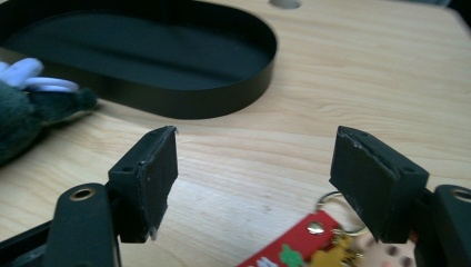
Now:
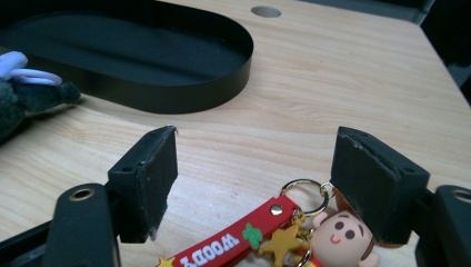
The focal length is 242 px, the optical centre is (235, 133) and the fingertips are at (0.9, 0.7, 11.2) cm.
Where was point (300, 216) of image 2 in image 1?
[343, 236]
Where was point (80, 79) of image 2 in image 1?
[96, 84]
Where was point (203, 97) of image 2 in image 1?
[225, 100]
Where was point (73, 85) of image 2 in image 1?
[90, 90]
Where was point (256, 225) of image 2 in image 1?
[294, 246]
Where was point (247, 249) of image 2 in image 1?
out of view
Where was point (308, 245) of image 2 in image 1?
out of view
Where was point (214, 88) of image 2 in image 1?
[237, 90]
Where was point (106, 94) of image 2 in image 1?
[123, 98]
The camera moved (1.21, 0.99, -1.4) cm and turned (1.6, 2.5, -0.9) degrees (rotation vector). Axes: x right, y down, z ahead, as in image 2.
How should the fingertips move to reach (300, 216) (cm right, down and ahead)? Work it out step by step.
Same point in image 1: (343, 236)
Lens distortion: small
With the camera's turn undone = (343, 236) rotated by (-1.6, -2.5, 0.9) degrees = (330, 244)
Disparity in x = 330 - 300 = 30 px
Pixels from centre = 330 - 235 = 95 px
Depth = (focal length × move right - pixels from centre × move ahead) / disparity = (242 × 1.21 - 95 × (-1.4)) / 30 = (292.82 - (-133)) / 30 = 425.82 / 30 = 14.2 cm
Right of the camera = (x - centre x) × depth / focal length = (300 - 235) × 14.2 / 242 = 3.8 cm
Down from the camera = (y - centre y) × depth / focal length = (216 - 133) × 14.2 / 242 = 4.9 cm
Offset = (right, down, depth) - fingertips = (3.8, 4.9, 14.2) - (0.9, 0.7, 11.2) = (2.9, 4.2, 3.0) cm
Between the fingers? no
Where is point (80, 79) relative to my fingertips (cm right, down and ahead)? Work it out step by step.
Same point in image 1: (96, 84)
Lens distortion: small
With the camera's turn undone = (96, 84) rotated by (-1.6, -2.5, 0.9) degrees = (83, 87)
Disparity in y = 87 - 79 = 8 px, too small to triangulate
Depth ≈ 20.2 cm
Right of the camera = (x - centre x) × depth / focal length = (80 - 235) × 20.2 / 242 = -12.9 cm
Down from the camera = (y - centre y) × depth / focal length = (79 - 133) × 20.2 / 242 = -4.5 cm
Offset = (right, down, depth) - fingertips = (-12.9, -4.5, 20.2) - (0.9, 0.7, 11.2) = (-13.8, -5.2, 9.0) cm
Between the fingers? no
